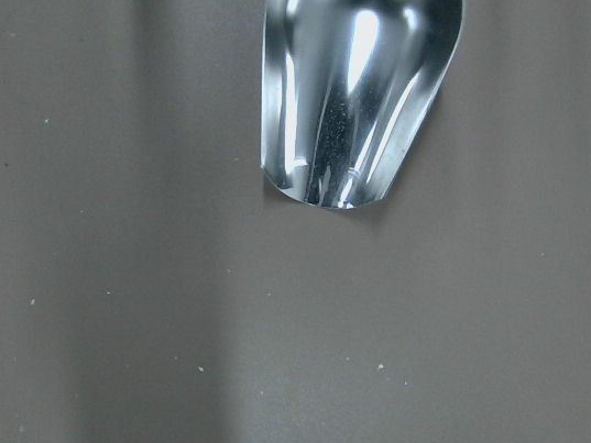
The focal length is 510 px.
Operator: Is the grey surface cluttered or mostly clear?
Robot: It is mostly clear, with a few small pale specks.
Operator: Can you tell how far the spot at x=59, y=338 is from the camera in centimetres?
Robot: 28.6 cm.
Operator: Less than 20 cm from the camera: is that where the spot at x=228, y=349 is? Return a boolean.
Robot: False
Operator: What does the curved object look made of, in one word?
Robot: Metal
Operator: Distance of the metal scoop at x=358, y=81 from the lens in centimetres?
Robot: 26.2 cm.
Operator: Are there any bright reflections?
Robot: Yes, bright highlights show on the shiny curved object at the top.
